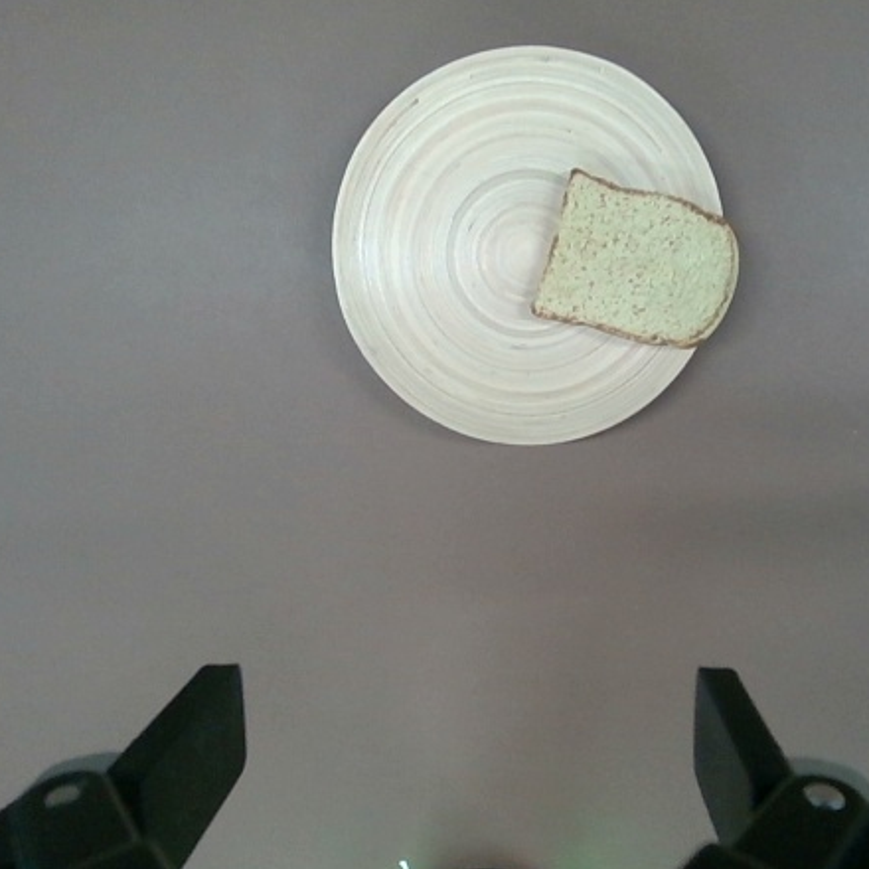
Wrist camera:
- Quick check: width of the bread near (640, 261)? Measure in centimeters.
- Just about 14.1 cm.
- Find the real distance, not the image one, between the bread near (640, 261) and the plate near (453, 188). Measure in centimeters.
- Just about 16.1 cm.
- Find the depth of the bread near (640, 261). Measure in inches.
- The bread near (640, 261) sits about 23.0 in away.
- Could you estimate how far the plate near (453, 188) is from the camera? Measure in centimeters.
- The depth is 61.0 cm.
